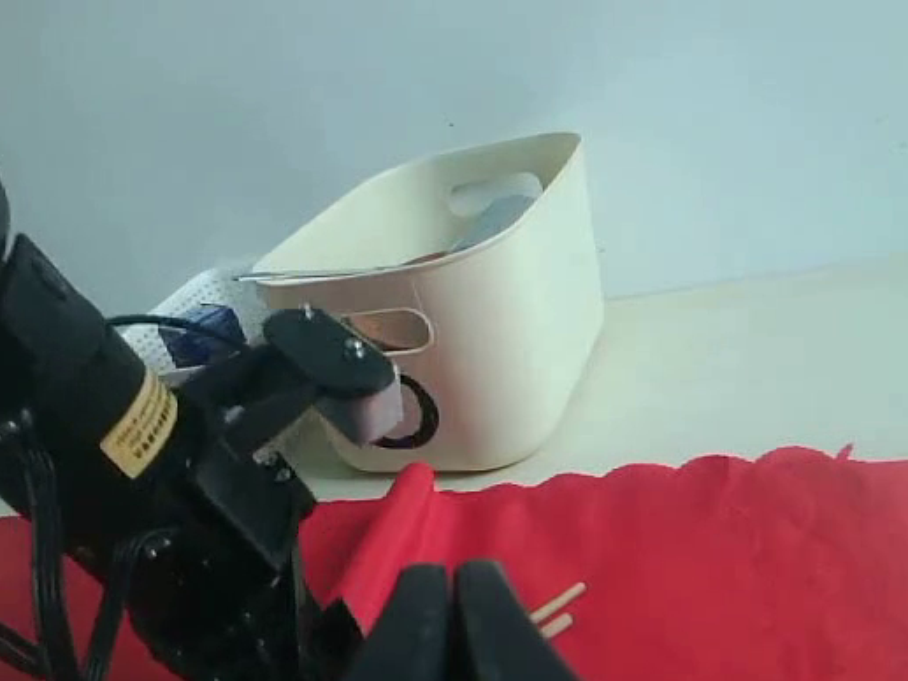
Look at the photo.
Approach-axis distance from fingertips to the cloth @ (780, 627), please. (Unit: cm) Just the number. 19.7
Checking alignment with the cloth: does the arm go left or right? right
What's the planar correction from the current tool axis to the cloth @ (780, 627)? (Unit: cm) right by 14.1 / down by 14.2
